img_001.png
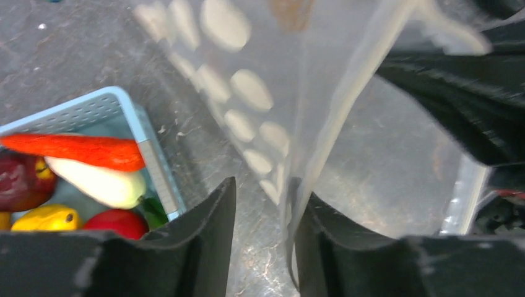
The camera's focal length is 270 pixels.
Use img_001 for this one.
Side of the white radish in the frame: left.
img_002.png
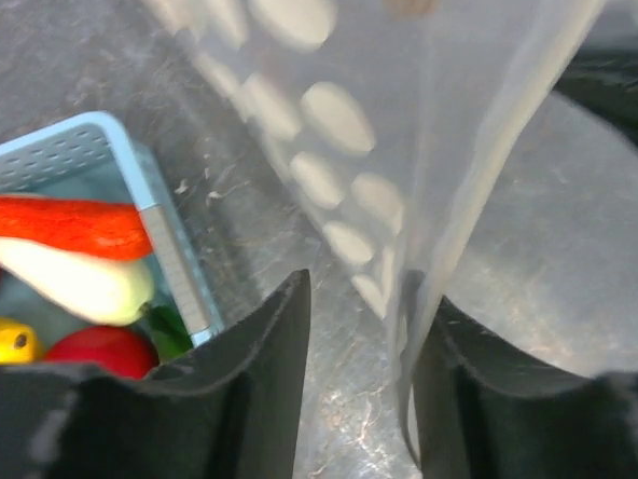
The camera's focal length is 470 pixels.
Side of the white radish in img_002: left.
